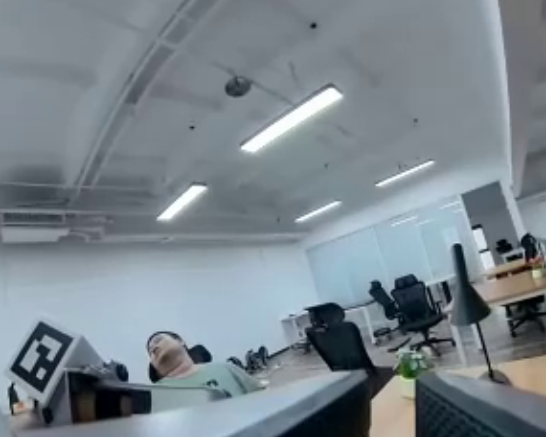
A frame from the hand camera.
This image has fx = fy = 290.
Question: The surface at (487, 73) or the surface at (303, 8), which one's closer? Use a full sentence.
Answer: Between the surface at (303, 8) and the surface at (487, 73), the lens is nearest to the surface at (303, 8).

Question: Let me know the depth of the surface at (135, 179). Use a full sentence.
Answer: The camera sees the surface at (135, 179) at a depth of 4.95m.

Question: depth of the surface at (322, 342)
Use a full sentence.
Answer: The surface at (322, 342) appears at a camera distance of 1.92m.

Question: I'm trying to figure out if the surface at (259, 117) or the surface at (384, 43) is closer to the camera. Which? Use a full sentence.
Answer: In the depth comparison of the surface at (259, 117) and the surface at (384, 43), the closer one is the surface at (384, 43).

